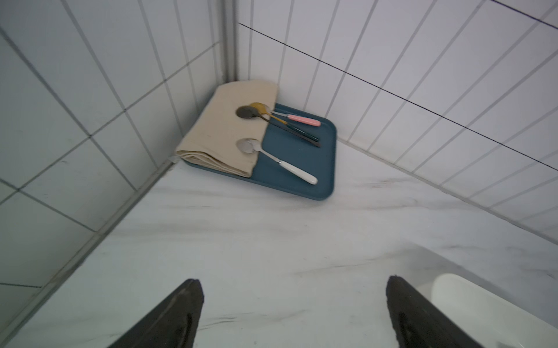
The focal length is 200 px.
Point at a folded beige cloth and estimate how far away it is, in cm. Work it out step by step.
Position in the image: (223, 127)
Edge pixels: (201, 113), (264, 133)
Apparent size = √((264 - 201)² + (133 - 113)²) = 66 px
True size ≈ 13.5 cm
Distance from the camera = focal length × true size / apparent size = 200 × 13.5 / 66 = 40.9 cm
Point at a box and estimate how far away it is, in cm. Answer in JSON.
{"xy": [452, 295], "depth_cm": 33.4}
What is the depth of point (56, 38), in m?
0.198
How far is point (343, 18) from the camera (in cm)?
35.9
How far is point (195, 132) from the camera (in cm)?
37.6
